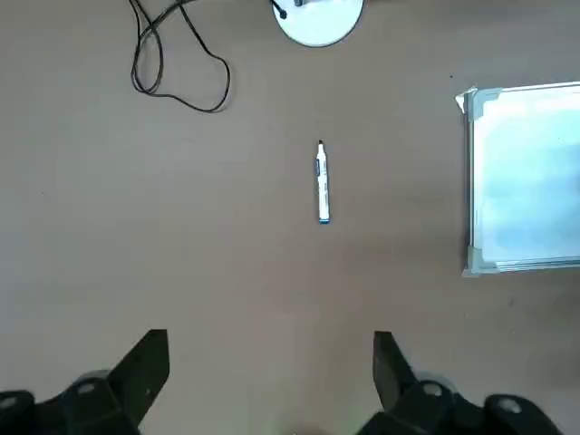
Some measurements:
Camera distance of the surface at x=284, y=246? Give it in inches. Roughly is fine. Number only.
24
Camera distance of the surface at x=238, y=294? Give it in inches. Roughly is fine. Number only.
25
Camera distance of the surface at x=533, y=154? Give it in inches. Roughly is fine. Number only.
22
Camera distance of the surface at x=402, y=294? Give it in inches. Roughly is fine. Number only.
24
Camera distance of the surface at x=51, y=256? Give it in inches. Roughly is fine. Number only.
25
